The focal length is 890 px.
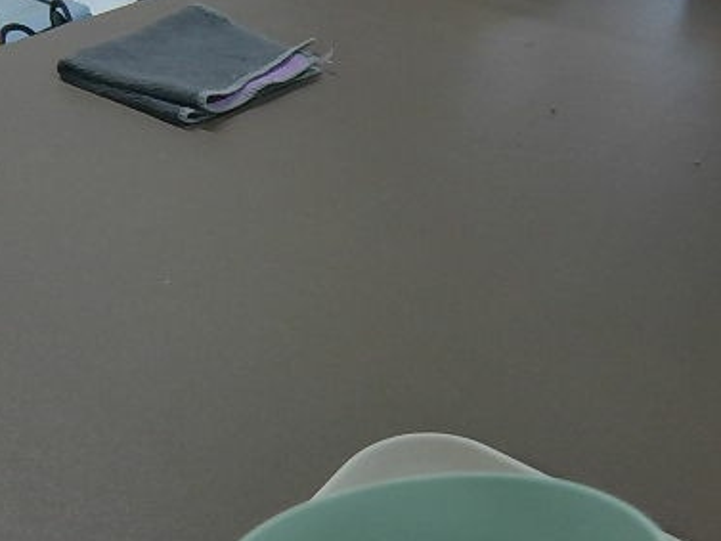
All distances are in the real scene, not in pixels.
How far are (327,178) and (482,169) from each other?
0.277 ft

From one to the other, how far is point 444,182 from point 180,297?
160mm

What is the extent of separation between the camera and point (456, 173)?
0.47m

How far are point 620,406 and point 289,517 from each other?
0.21m

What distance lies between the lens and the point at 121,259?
1.323ft

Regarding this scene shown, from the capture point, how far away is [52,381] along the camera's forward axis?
0.34 meters

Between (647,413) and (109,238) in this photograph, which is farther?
(109,238)

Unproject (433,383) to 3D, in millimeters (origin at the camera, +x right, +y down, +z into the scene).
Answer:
(28, 43, 338)

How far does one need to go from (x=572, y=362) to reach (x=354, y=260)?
11.1 cm

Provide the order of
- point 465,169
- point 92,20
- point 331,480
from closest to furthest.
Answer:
1. point 331,480
2. point 465,169
3. point 92,20

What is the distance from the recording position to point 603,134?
51.6cm

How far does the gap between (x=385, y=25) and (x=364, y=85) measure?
111 millimetres

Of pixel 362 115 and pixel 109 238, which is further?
pixel 362 115

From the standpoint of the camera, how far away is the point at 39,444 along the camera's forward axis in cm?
30.9

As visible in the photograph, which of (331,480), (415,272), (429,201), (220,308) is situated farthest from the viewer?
(429,201)

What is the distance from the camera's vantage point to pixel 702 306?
1.247ft

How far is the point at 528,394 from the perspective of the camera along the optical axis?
33.3 centimetres

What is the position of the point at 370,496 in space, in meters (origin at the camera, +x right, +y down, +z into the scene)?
(0.002, 0.040, 0.159)

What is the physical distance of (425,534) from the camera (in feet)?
0.53

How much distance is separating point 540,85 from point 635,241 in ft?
0.61

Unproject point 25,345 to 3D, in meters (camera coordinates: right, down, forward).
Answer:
(-0.131, 0.029, 0.353)

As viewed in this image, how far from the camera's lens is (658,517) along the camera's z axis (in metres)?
0.29

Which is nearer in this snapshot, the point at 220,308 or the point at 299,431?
the point at 299,431
